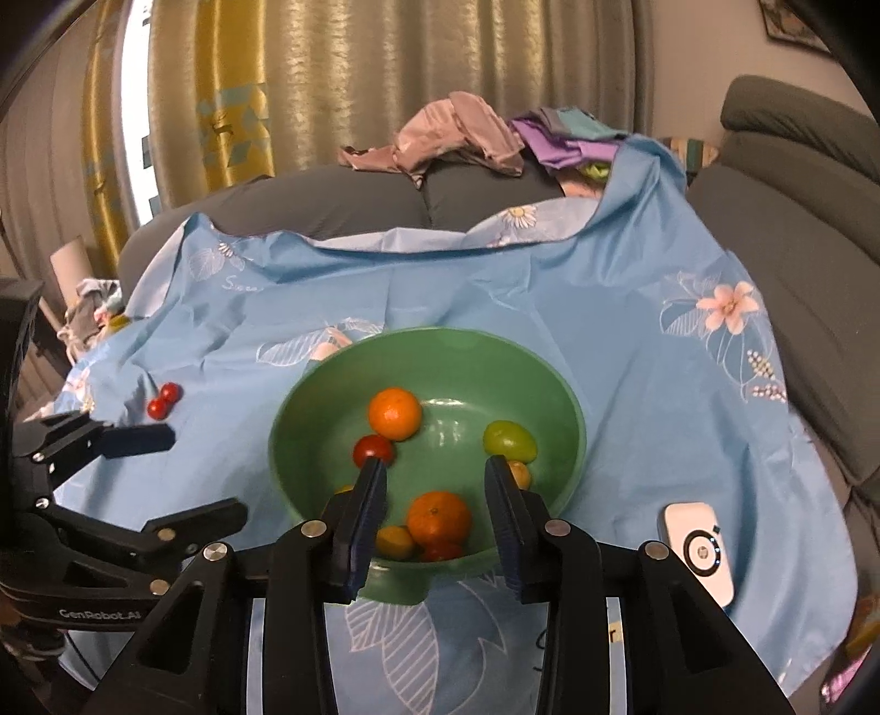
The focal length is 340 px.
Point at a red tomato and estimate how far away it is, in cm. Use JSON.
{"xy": [374, 445], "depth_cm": 25.8}
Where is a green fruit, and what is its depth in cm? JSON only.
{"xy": [505, 438], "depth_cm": 25.4}
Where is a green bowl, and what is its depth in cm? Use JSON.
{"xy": [468, 378], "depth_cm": 29.4}
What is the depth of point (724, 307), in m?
0.378
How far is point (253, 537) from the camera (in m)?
0.212
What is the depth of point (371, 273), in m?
0.570
